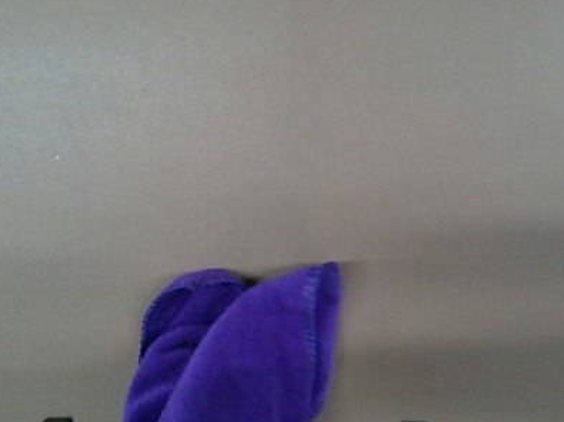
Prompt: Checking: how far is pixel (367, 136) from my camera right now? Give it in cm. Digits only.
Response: 28.2

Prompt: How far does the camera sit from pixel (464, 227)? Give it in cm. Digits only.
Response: 28.3

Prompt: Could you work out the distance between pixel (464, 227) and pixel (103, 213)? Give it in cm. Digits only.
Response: 18.9

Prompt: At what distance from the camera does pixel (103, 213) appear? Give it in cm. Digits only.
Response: 29.5

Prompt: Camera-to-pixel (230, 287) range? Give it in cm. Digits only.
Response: 28.3

